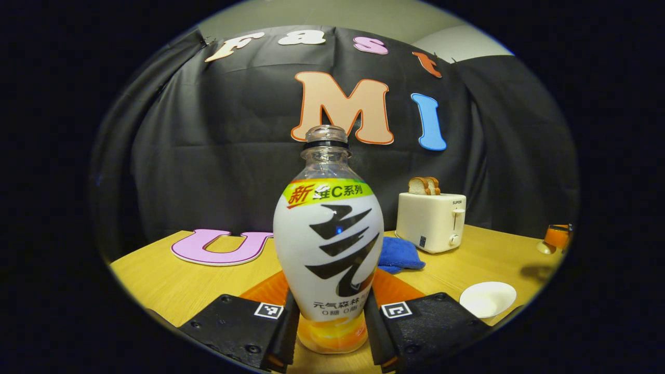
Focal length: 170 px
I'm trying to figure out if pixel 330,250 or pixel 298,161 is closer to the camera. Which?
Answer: Pixel 330,250
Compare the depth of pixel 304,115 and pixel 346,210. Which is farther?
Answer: Pixel 304,115
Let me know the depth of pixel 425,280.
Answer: Approximately 9.7 inches
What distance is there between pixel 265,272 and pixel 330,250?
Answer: Approximately 12.4 inches
